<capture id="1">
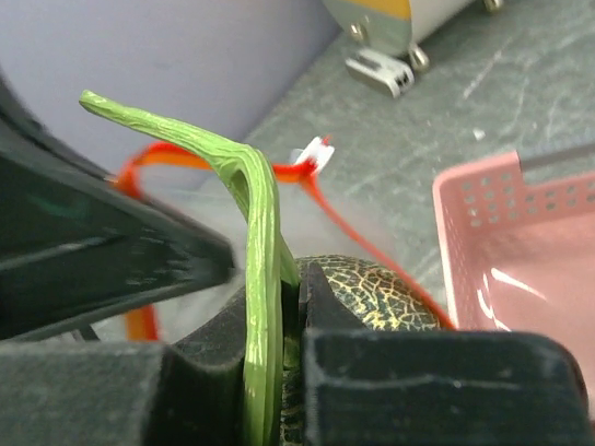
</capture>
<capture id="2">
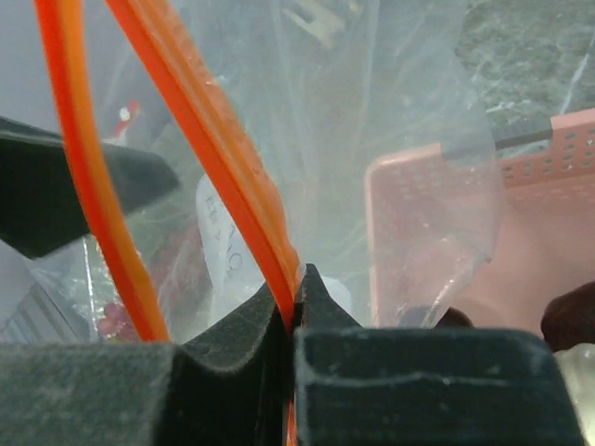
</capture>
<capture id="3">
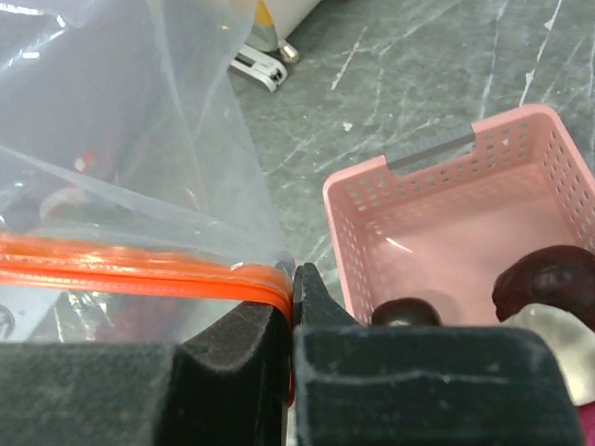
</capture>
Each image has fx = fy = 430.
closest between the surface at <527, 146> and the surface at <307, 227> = surface at <527, 146>
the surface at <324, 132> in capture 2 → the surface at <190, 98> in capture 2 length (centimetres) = 39.7
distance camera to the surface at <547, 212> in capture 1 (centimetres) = 34.5
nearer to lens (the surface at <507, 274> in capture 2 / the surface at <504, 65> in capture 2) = surface at <507, 274> in capture 2
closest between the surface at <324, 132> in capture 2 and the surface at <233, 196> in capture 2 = surface at <233, 196> in capture 2
